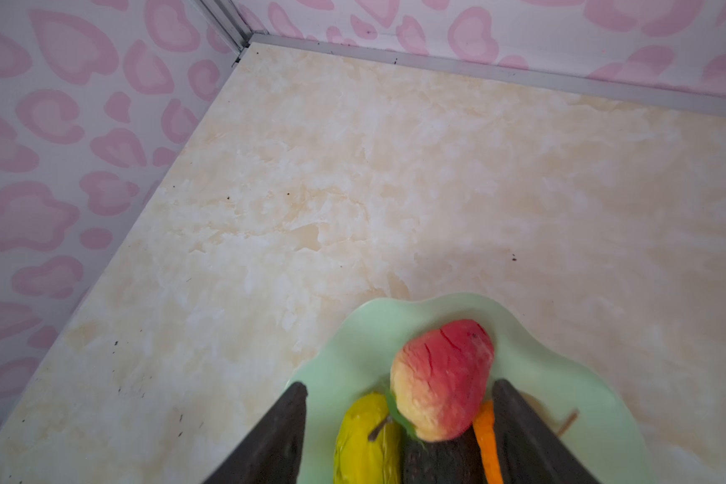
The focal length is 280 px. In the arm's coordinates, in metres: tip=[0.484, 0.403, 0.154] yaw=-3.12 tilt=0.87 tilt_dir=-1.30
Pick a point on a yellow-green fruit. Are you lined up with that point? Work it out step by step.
Yellow-green fruit: pixel (364, 461)
Spot straight below the gripper: (427, 379)
Offset right in the picture ≈ -0.048 m
Offset up in the picture ≈ -0.046 m
Picture right, in the arm's axes = (cos(yaw), sin(yaw)) = (cos(-3.12), sin(-3.12)) = (-1.000, -0.022)
Picture up, in the arm's axes = (-sin(yaw), cos(yaw)) = (0.022, -1.000)
Move = offset right × picture right + offset up × picture up = -0.048 × (-1.000, -0.022) + (-0.046) × (0.022, -1.000) = (0.047, 0.047) m
Target = tip + move = (0.484, 0.403) + (0.047, 0.047) = (0.531, 0.450) m
Distance to move = √(0.047² + 0.047²) = 0.066 m
Lined up (within 0.02 m)? 0.066 ≥ 0.02, so no
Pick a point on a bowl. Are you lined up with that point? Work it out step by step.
Bowl: pixel (348, 370)
Spot straight below the gripper: (427, 379)
Offset right in the picture ≈ -0.064 m
Offset up in the picture ≈ 0.002 m
Picture right, in the arm's axes = (cos(yaw), sin(yaw)) = (cos(-3.12), sin(-3.12)) = (-1.000, -0.022)
Picture up, in the arm's axes = (-sin(yaw), cos(yaw)) = (0.022, -1.000)
Move = offset right × picture right + offset up × picture up = -0.064 × (-1.000, -0.022) + 0.002 × (0.022, -1.000) = (0.064, -0.001) m
Target = tip + move = (0.484, 0.403) + (0.064, -0.001) = (0.548, 0.402) m
Distance to move = √(0.064² + (-0.001)²) = 0.064 m
Lined up (within 0.02 m)? 0.064 ≥ 0.02, so no
